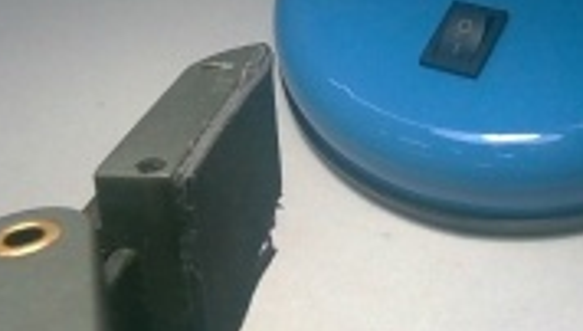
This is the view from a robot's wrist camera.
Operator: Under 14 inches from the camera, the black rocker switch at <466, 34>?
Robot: yes
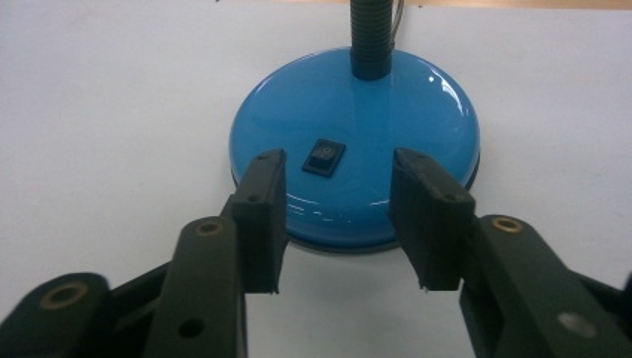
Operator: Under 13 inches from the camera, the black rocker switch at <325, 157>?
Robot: yes
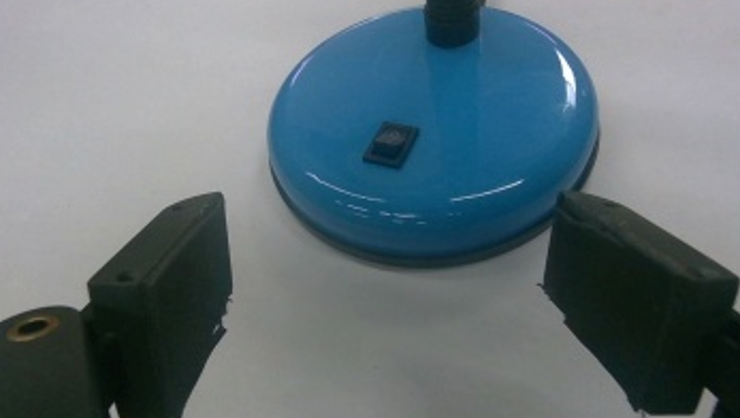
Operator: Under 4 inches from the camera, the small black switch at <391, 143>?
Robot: no
